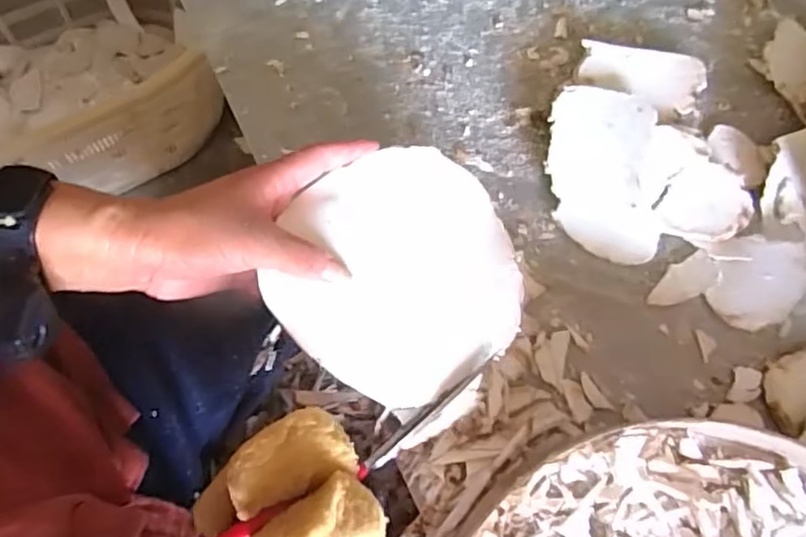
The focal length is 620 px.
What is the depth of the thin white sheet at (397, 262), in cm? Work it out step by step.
Edges: (322, 176), (463, 376)
Actual size ~ 14.2 cm
Apparent size = sqrt((463 - 322)**2 + (376 - 176)**2) = 245 px
Depth = focal length * actual size / apparent size = 620 * 14.2 / 245 = 35.9 cm
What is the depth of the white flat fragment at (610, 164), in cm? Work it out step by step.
Edges: (600, 87), (605, 260)
Actual size ~ 12.4 cm
Apparent size = sqrt((605 - 600)**2 + (260 - 87)**2) = 173 px
Depth = focal length * actual size / apparent size = 620 * 12.4 / 173 = 44.4 cm
